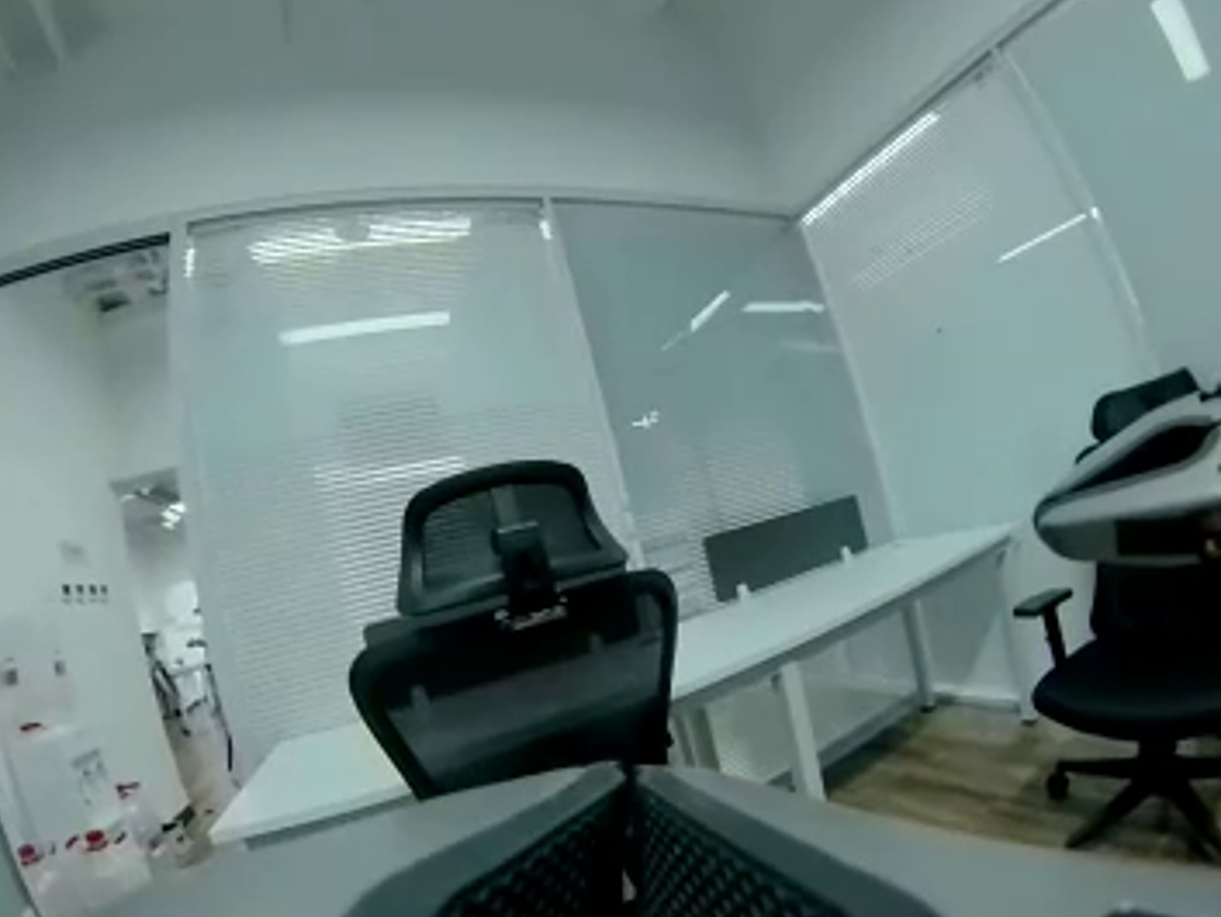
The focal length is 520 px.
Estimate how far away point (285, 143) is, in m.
1.523
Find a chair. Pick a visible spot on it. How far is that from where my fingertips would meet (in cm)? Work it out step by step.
Where the fingertips would meet: at (657, 751), depth ≈ 11.0 cm
Chair: at (524, 648), depth ≈ 75.9 cm
Ahead = object depth - fingertip depth = 75.9 - 11.0 = 64.9 cm
Right of the fingertips ≈ -15.4 cm
Down from the fingertips ≈ 15.3 cm
Straight-line distance = sqrt(ahead^2 + right^2 + down^2) = sqrt(64.9^2 + (-15.4)^2 + 15.3^2) = 68.4 cm
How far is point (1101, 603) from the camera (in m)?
1.239
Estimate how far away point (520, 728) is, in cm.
78.9
